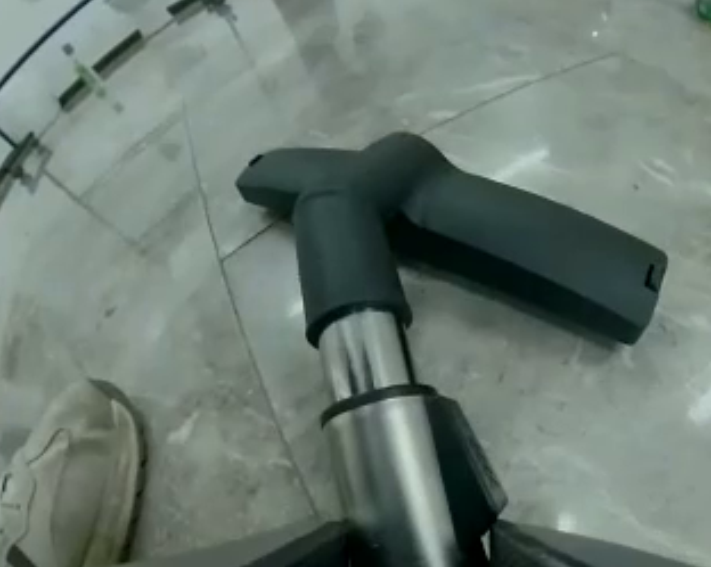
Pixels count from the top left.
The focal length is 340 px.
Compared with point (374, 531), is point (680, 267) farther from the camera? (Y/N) Y
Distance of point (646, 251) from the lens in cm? It's about 11.2 centimeters away.
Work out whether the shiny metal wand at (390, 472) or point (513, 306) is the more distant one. Farther: point (513, 306)
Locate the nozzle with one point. (472, 233)
